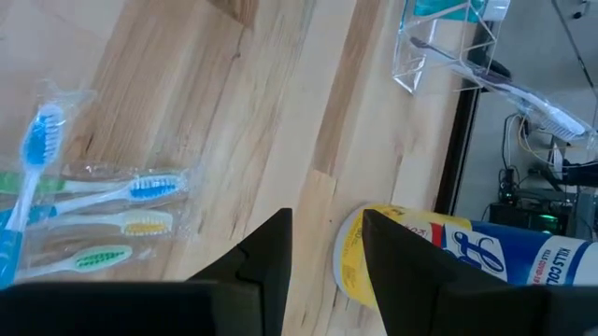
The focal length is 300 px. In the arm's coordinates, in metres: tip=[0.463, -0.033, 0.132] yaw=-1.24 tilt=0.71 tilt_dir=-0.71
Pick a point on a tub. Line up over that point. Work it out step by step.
Tub: at (495, 254)
Spot straight below the gripper: (198, 190)
Offset right in the image ≈ 0.149 m
Offset up in the image ≈ -0.040 m
Image right, in the arm's axes = (cos(yaw), sin(yaw)) = (cos(-1.24), sin(-1.24)) = (0.325, -0.946)
Image up, in the arm's axes = (-sin(yaw), cos(yaw)) = (0.946, 0.325)
Move = offset right × image right + offset up × image up = 0.149 × (0.325, -0.946) + (-0.040) × (0.946, 0.325) = (0.011, -0.154) m
New position = tip + move = (0.463, -0.033) + (0.011, -0.154) = (0.474, -0.187) m
Distance to move = √(0.011² + (-0.154)²) = 0.154 m
Lined up already (within 0.02 m)? 0.154 ≥ 0.02, so no
